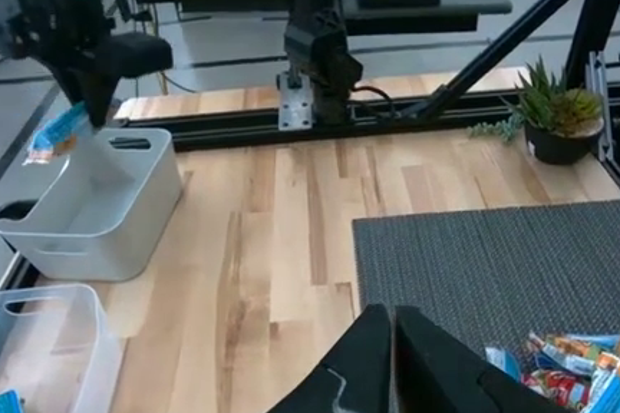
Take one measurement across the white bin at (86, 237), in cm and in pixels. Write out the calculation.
True size ≈ 20.4 cm
Opposite edges: (41, 272), (171, 147)
Size in the image = √((171 − 41)² + (272 − 147)²) = 180 px
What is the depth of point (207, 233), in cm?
57.2
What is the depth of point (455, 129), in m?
0.705
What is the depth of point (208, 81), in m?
2.624
